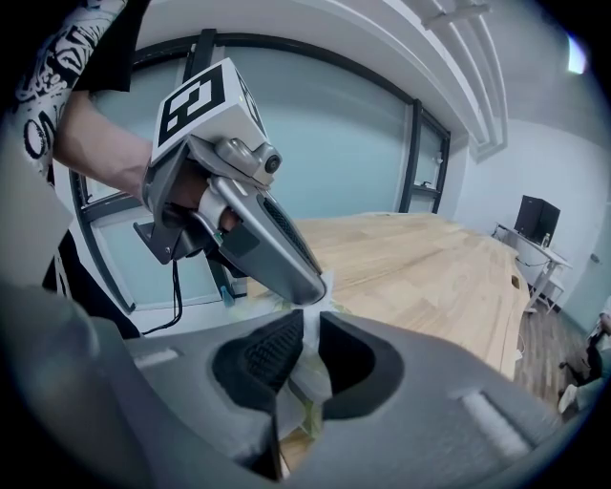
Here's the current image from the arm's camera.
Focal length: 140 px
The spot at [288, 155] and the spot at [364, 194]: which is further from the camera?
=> The spot at [364, 194].
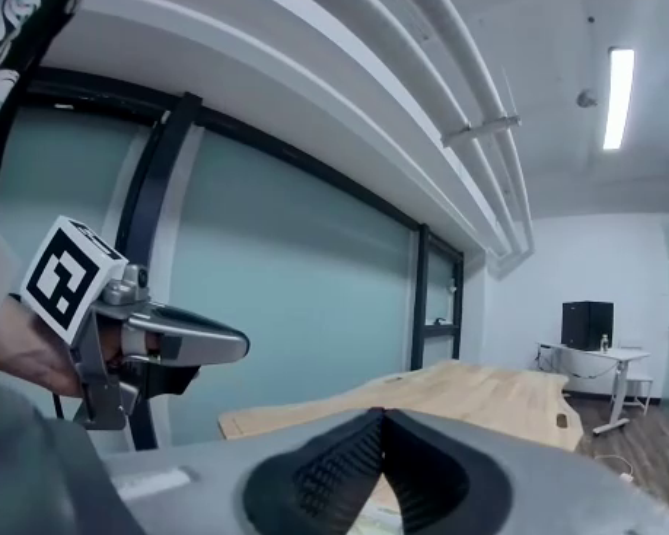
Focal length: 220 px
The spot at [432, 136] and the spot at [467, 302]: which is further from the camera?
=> The spot at [467, 302].
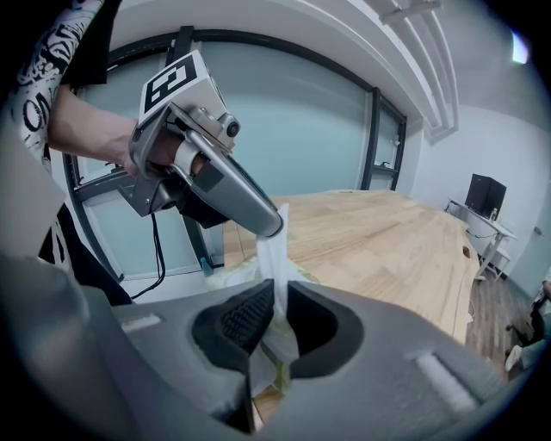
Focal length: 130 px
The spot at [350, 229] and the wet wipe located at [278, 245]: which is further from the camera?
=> The spot at [350, 229].
